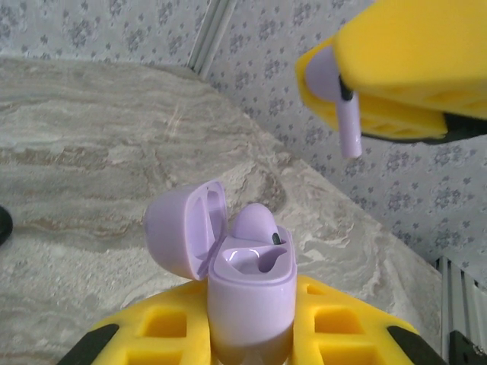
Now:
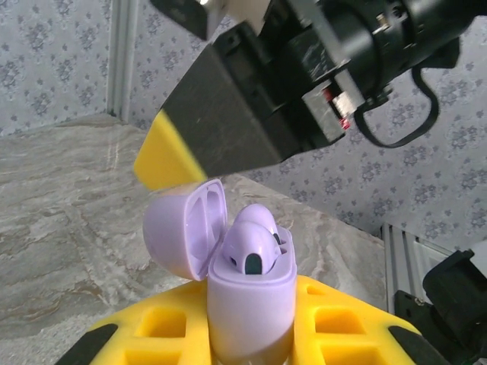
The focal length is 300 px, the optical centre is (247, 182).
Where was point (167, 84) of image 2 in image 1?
[256, 53]
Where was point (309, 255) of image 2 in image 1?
[366, 264]
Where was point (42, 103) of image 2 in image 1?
[136, 40]
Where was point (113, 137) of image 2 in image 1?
[192, 90]
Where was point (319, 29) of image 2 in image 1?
out of view
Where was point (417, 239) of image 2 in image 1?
[476, 284]
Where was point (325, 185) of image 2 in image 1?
[389, 199]
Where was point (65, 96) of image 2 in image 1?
[157, 39]
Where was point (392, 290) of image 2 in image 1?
[447, 328]
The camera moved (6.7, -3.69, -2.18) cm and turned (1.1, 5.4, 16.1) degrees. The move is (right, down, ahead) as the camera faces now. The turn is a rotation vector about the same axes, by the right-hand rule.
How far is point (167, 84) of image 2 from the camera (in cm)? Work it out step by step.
Match in image 1: (256, 53)
Lens distortion: small
Corrected for the turn = (256, 53) rotated by (-1.1, -5.4, -16.1) degrees = (193, 65)
Parallax in x = 193 - 167 = 26 px
Pixels from centre = 193 - 247 = -54 px
Depth = (focal length * move right - pixels from centre * move ahead) / parallax = (300 * 6.7 - (-54) * (-2.18)) / 26 = (2010 - 117.72) / 26 = 1892.28 / 26 = 72.8 cm
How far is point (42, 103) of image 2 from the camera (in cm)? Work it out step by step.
Match in image 1: (136, 40)
Lens distortion: small
Corrected for the turn = (136, 40) rotated by (-1.1, -5.4, -16.1) degrees = (68, 82)
Parallax in x = 68 - 42 = 26 px
Pixels from centre = 68 - 247 = -179 px
Depth = (focal length * move right - pixels from centre * move ahead) / parallax = (300 * 6.7 - (-179) * (-2.18)) / 26 = (2010 - 390.22) / 26 = 1619.78 / 26 = 62.3 cm
